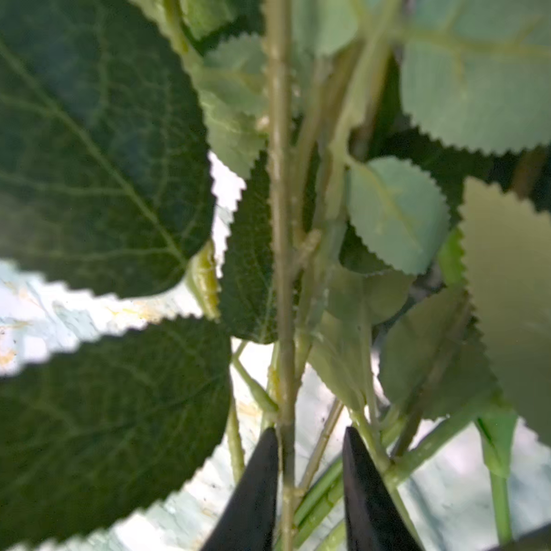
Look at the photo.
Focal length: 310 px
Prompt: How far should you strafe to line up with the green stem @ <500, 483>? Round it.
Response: Right: 7 centimeters

